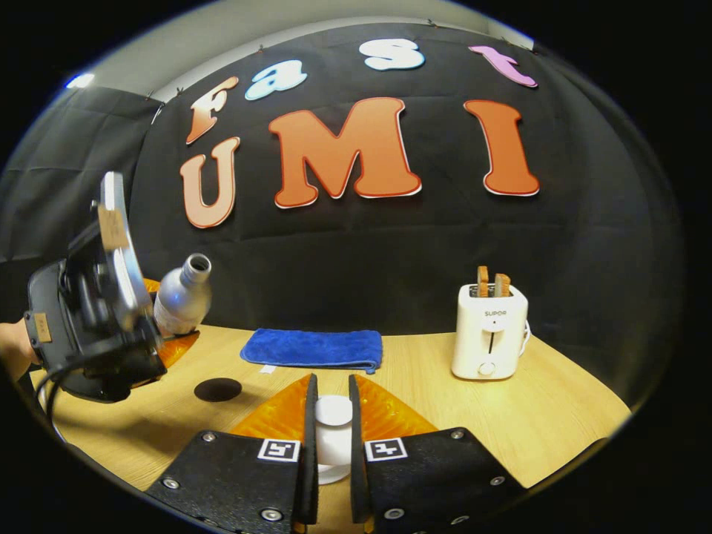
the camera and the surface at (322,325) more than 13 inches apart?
Yes.
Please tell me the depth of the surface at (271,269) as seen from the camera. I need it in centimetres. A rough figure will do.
About 61 centimetres.
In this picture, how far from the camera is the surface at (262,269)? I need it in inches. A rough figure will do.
Maybe 24 inches.
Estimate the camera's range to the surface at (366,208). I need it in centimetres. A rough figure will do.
That's 53 centimetres.
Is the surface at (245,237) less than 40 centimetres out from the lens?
No.
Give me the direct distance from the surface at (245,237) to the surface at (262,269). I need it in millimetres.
Around 114 millimetres, point to point.
